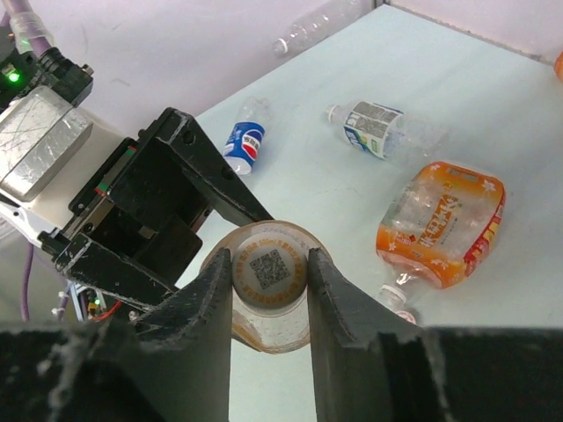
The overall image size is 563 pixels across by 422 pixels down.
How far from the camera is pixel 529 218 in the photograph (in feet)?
1.559

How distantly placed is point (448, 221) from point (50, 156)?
0.421m

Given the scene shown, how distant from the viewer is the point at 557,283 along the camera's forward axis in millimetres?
423

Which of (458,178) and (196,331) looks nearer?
(196,331)

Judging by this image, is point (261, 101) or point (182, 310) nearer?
point (182, 310)

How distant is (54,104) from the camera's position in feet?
0.474

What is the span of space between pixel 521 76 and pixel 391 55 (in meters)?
0.229

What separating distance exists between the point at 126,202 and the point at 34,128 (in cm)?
6.5

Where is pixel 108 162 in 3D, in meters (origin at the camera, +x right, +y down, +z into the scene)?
(-0.090, -0.025, 0.195)

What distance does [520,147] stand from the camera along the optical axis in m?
0.541

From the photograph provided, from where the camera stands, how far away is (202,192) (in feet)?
0.771

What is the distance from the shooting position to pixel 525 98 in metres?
0.591

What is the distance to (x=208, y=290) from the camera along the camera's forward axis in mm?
99

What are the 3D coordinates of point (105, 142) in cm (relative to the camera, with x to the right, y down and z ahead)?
(-9.0, -3.5, 19.1)

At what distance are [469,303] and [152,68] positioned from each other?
662mm

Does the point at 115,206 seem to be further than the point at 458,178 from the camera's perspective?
No

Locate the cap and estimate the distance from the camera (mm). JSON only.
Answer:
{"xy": [270, 271], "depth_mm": 136}

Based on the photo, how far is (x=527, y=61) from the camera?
640mm
